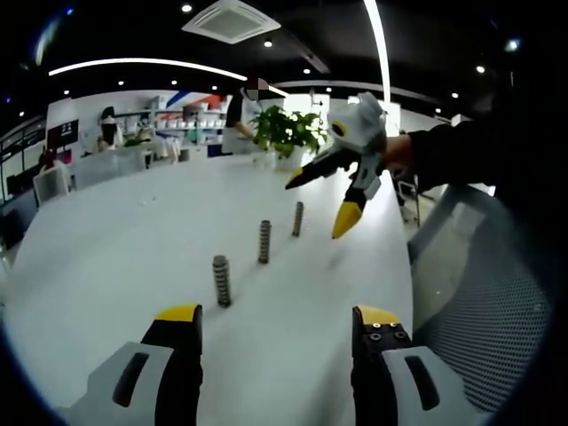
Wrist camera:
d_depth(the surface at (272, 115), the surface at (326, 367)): 68.0 cm.
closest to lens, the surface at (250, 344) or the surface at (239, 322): The surface at (250, 344).
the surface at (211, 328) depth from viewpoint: 14.4 cm.
